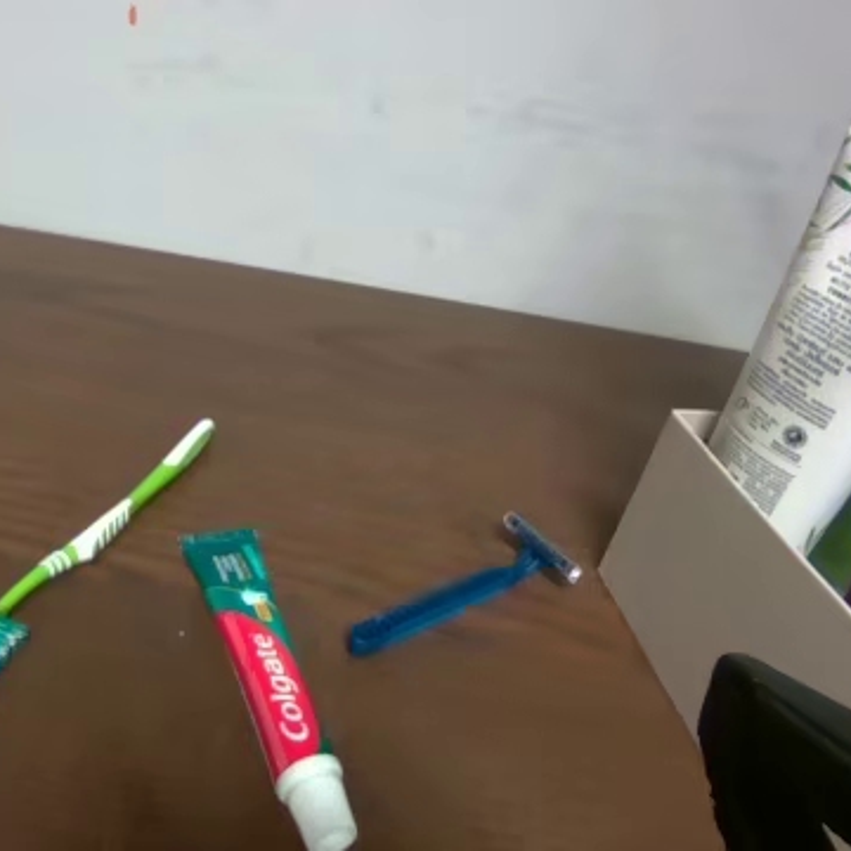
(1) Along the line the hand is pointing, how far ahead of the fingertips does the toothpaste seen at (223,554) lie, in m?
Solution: 0.197
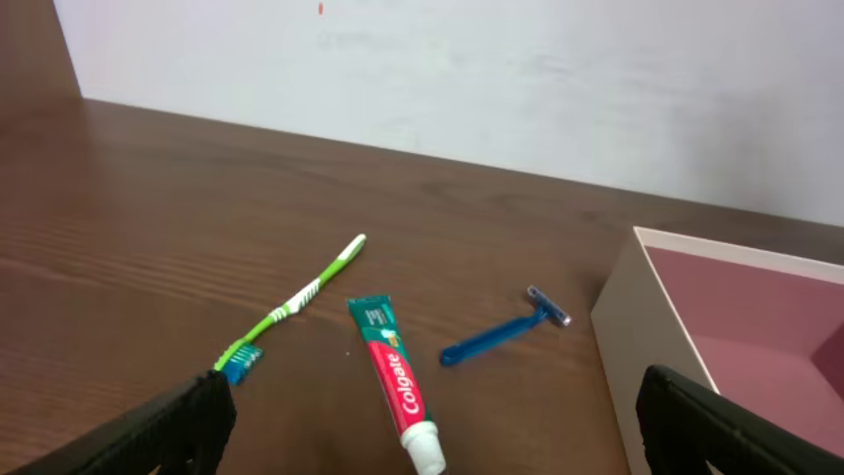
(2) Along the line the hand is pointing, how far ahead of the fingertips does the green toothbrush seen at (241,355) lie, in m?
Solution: 0.145
